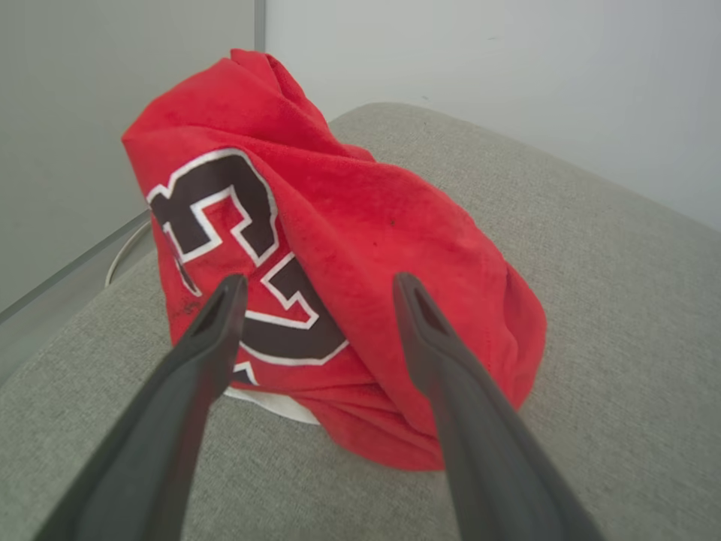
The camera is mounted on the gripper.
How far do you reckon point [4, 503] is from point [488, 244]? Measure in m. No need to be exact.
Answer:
~0.28m.
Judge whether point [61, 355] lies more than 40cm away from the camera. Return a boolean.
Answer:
False
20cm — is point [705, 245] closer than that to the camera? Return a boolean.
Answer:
False
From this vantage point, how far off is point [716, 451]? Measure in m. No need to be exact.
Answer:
~0.21m.
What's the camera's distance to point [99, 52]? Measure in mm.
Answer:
~419mm.
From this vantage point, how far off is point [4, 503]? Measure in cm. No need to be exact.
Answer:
~15cm.
